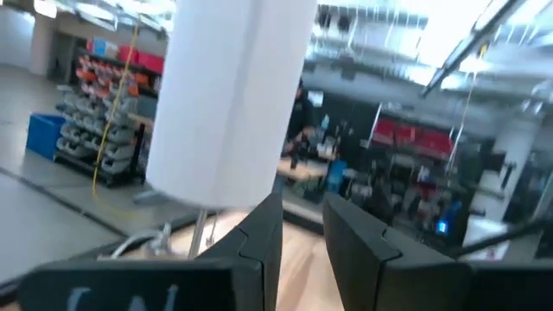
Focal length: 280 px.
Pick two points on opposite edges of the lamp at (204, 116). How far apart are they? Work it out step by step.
Physical size: about 14.2 cm
Opposite edges: (158, 105), (284, 136)
Size in the image = sqrt((284 - 158)^2 + (136 - 105)^2) = 130 px
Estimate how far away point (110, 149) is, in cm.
282.4
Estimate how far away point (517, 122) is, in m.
3.672
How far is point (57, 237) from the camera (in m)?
1.845
